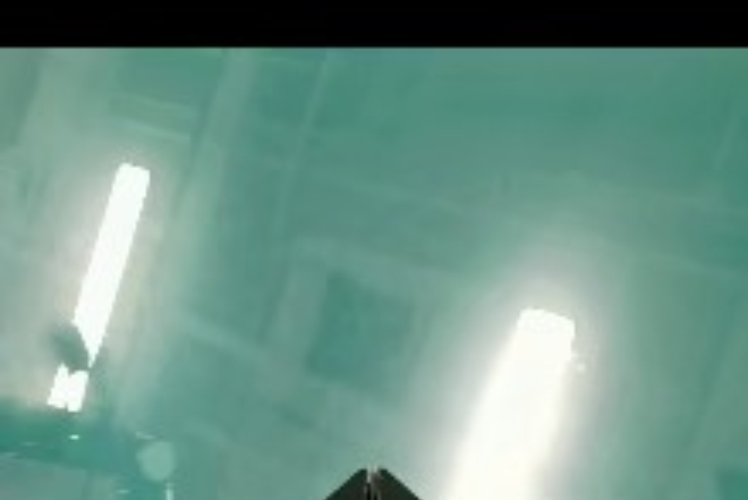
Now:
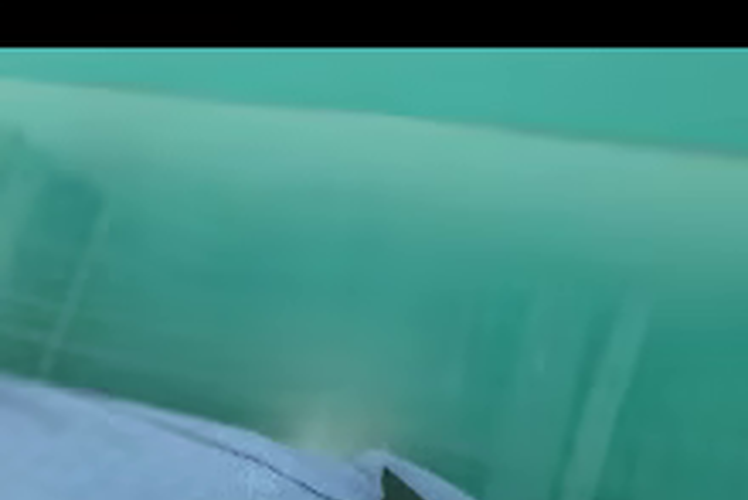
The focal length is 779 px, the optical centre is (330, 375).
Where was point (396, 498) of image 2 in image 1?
on the gripper
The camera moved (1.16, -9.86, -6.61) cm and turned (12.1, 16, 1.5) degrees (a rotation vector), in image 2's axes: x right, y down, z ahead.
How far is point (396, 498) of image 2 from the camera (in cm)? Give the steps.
Match in image 1: it moves with the camera, so can't triangulate
Depth ≈ 14.7 cm
